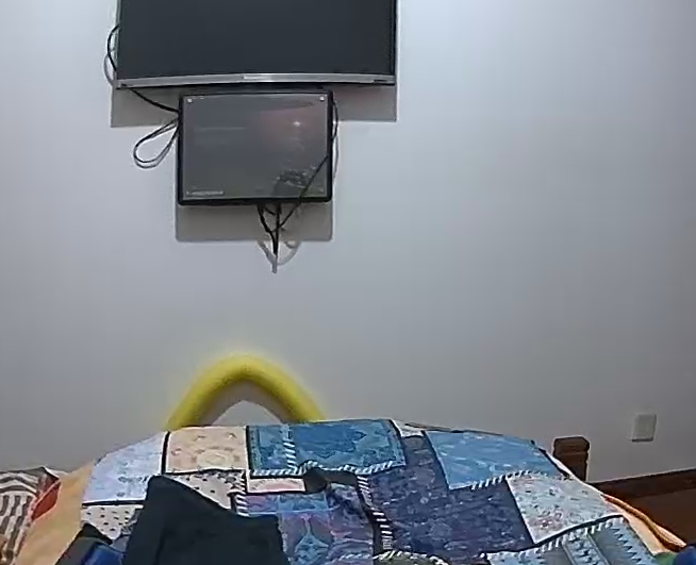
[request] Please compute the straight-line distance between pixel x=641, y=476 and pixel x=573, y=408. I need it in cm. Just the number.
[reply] 41
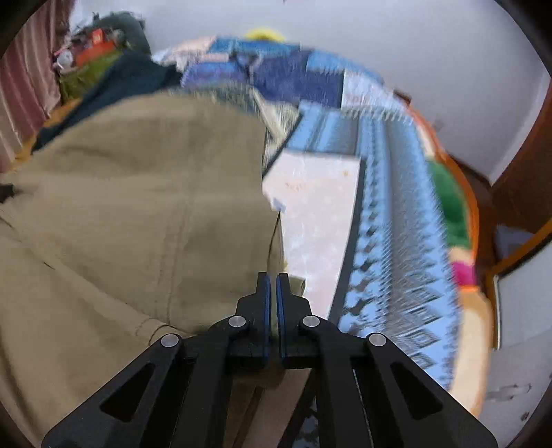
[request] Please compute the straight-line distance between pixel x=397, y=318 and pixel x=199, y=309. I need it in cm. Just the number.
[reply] 12
